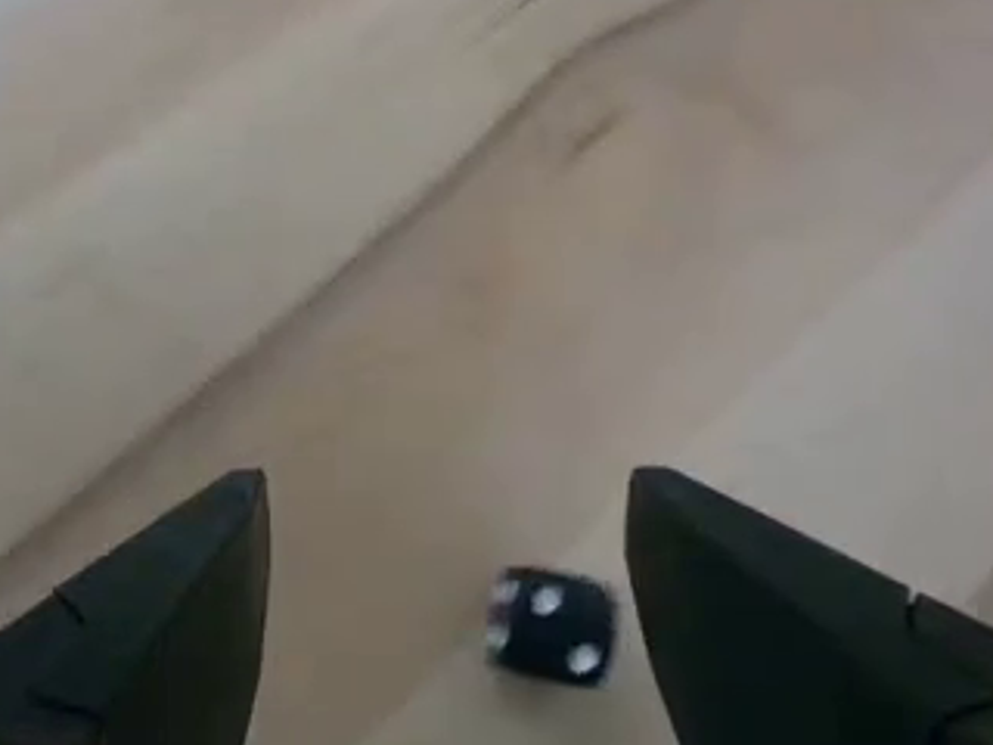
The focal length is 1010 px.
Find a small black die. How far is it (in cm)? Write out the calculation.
Pixel: (553, 613)
Edges: (492, 614), (611, 638)
Span in the image = √((611 - 492)² + (638 - 614)²) = 121 px
Real span ≈ 1.5 cm
Depth = focal length · real span / span in the image = 1010 · 1.5 / 121 = 12.5 cm
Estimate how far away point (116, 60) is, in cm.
15.4
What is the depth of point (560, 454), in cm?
14.6
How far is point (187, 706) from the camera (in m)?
0.07
